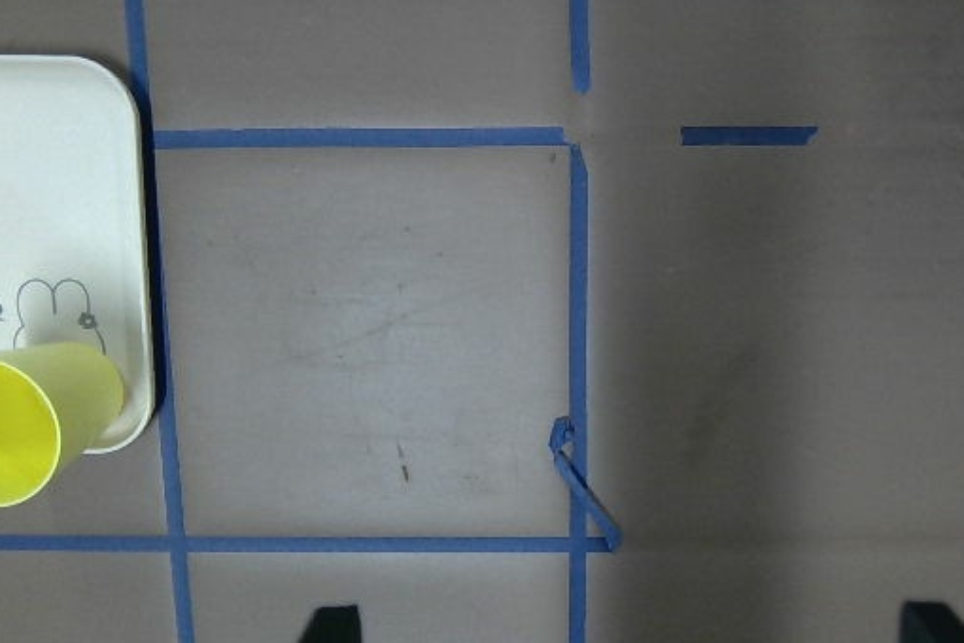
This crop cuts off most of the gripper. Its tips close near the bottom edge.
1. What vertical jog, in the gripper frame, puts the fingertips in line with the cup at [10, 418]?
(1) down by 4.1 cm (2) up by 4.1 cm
(1)
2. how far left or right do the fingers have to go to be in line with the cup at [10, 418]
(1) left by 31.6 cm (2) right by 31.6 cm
(1)
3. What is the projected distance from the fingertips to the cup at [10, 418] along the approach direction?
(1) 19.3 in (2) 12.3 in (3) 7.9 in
(2)
